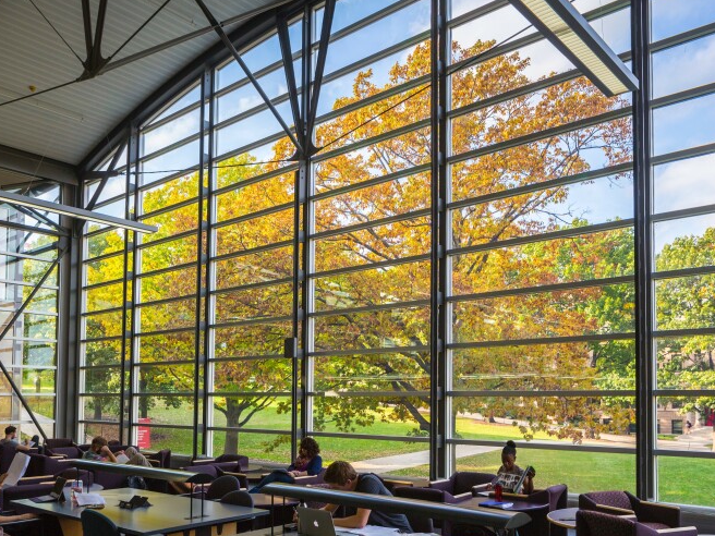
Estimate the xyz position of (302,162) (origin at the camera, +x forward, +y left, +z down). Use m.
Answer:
(13.07, 0.90, -1.71)

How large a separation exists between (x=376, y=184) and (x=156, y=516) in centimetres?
691

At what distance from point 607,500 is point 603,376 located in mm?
1998

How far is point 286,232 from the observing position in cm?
1352

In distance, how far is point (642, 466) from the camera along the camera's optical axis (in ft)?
27.1

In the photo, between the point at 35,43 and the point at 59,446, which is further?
the point at 59,446

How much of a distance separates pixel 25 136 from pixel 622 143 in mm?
13423

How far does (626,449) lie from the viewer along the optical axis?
339 inches

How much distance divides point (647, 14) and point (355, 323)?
19.7ft

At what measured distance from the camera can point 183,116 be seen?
52.9 ft

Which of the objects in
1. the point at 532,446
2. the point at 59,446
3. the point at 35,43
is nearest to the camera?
the point at 532,446

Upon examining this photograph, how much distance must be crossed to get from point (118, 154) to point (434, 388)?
35.1 ft

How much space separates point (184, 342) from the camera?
1567 cm

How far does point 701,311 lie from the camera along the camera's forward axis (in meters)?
8.40

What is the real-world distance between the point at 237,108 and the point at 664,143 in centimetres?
833

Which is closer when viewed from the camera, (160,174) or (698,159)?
(698,159)

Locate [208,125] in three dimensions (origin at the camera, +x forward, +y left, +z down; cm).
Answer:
(1521, 281, -269)

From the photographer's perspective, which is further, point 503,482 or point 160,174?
point 160,174

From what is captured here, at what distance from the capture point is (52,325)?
18840mm

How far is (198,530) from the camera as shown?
20.8ft

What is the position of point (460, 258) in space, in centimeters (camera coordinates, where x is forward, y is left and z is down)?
(1075, -138, -12)

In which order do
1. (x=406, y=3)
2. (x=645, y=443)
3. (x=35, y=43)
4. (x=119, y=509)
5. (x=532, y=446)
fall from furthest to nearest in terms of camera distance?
1. (x=35, y=43)
2. (x=406, y=3)
3. (x=532, y=446)
4. (x=645, y=443)
5. (x=119, y=509)

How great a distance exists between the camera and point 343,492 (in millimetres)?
4819
